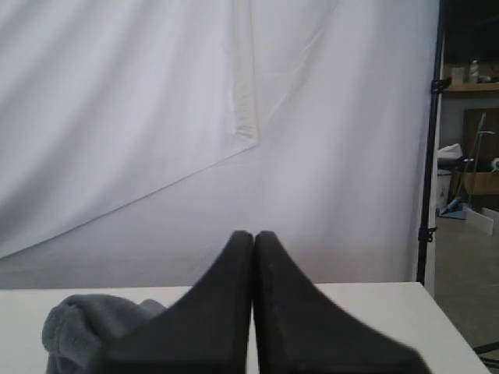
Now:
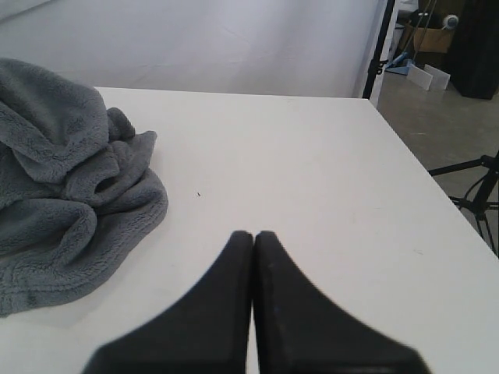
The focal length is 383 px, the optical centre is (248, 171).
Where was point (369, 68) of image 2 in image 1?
[418, 237]
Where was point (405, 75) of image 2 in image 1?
[464, 219]
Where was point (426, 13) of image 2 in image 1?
[471, 159]
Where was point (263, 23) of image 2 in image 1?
[310, 202]
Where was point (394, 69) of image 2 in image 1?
[450, 214]
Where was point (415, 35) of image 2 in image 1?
[465, 179]
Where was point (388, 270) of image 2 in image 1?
out of view
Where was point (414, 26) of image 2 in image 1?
[462, 172]
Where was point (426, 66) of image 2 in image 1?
[483, 210]
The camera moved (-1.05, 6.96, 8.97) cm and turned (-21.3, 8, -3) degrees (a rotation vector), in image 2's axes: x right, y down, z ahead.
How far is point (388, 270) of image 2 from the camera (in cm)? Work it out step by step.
Same point in image 1: out of view, so can't triangulate
Estimated depth ≈ 36.0 cm
